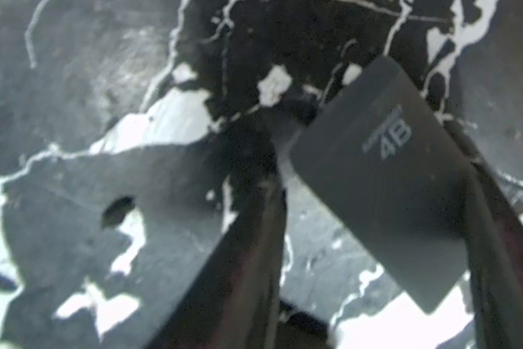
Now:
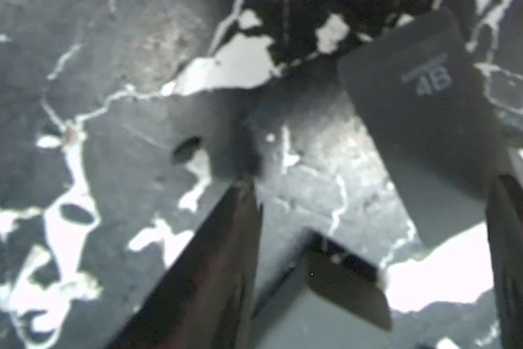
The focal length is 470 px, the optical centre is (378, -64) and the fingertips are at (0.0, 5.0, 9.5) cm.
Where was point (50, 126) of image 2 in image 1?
out of view
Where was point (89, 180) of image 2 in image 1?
[10, 246]
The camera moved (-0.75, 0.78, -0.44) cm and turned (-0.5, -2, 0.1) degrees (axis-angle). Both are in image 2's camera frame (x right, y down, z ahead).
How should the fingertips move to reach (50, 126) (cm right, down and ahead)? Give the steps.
Match in image 1: out of view, so can't triangulate
Estimated depth ≈ 9.4 cm
Right of the camera ≈ -6.6 cm
Down from the camera ≈ 3.6 cm
From the fingertips = (right, down, depth) - fingertips = (-6.6, 3.6, 9.4) - (0.0, 5.0, 9.5) = (-6.6, -1.4, -0.1) cm
Would closing now pinch that exact spot? no
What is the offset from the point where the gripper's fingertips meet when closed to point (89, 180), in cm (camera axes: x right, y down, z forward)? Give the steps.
Match in image 1: (10, 246)
Lens distortion: small
Without the rotation = (10, 246) rotated by (0.5, 2, -0.1) degrees = (38, 233)
Shift in y = 233 - 180 = 53 px
Pixels from centre = 233 - (-64) = 297 px
Depth = (focal length · move down - pixels from centre · move ahead) / shift = (470 · 0.78 - 297 · (-0.44)) / 53 = (366.6 - (-130.68)) / 53 = 497.28 / 53 = 9.4 cm
Right of the camera ≈ -5.8 cm
Down from the camera ≈ 4.6 cm
From the fingertips = (right, down, depth) - fingertips = (-5.8, 4.6, 9.4) - (0.0, 5.0, 9.5) = (-5.8, -0.4, -0.1) cm
Would closing now pinch that exact spot? no
